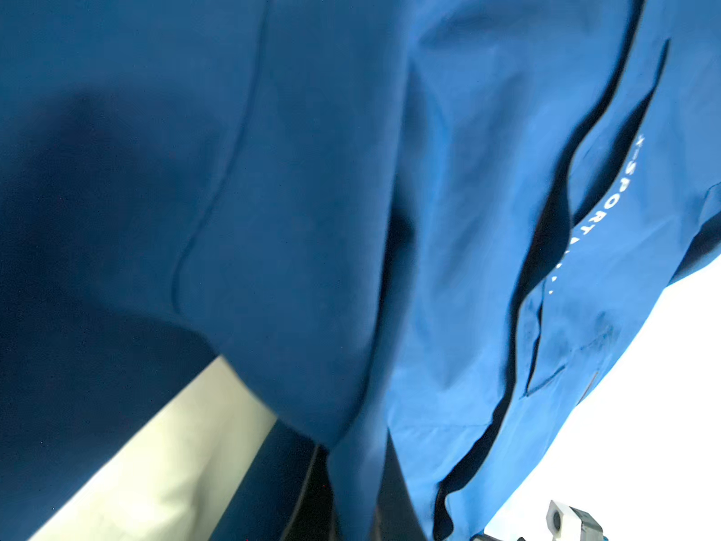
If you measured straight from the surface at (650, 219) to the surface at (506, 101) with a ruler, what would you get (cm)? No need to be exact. Somewhere around 17cm.
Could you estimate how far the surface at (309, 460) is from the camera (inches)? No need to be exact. That's 3in.
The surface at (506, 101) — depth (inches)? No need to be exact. 4in or so.
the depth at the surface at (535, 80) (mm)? Looks like 105mm.
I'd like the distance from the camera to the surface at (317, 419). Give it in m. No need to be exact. 0.09m from the camera.
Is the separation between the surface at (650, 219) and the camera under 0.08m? nope
